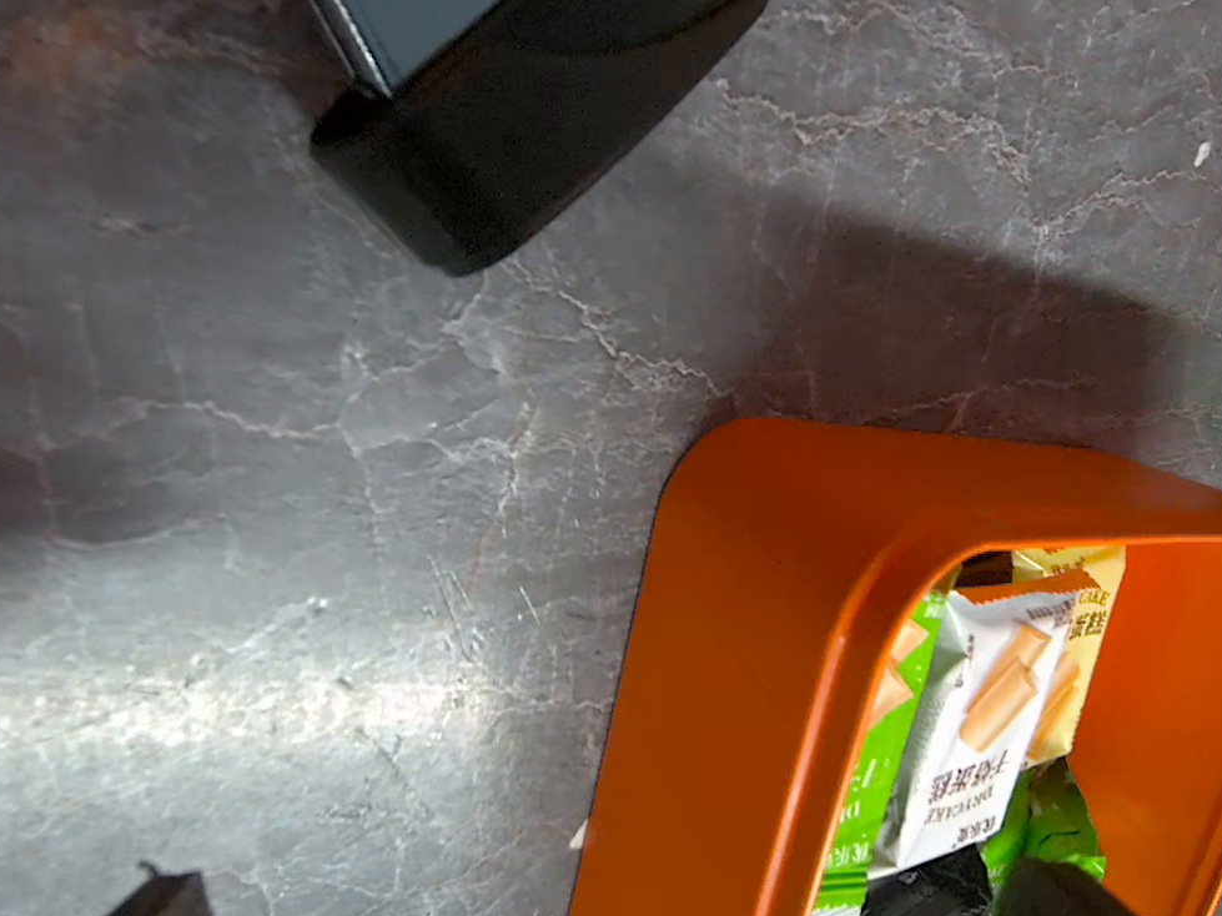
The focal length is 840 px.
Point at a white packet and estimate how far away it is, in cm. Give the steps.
Pixel: (1000, 639)
Endpoints: (929, 860), (1019, 587)
Size in pixels = sqrt((1019 - 929)**2 + (860 - 587)**2) = 287 px
Real size ~ 7.0 cm
Depth = focal length * real size / size in pixels = 840 * 7.0 / 287 = 20.5 cm
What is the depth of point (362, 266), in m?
0.133
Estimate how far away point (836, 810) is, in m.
0.135
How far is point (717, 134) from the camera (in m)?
0.158
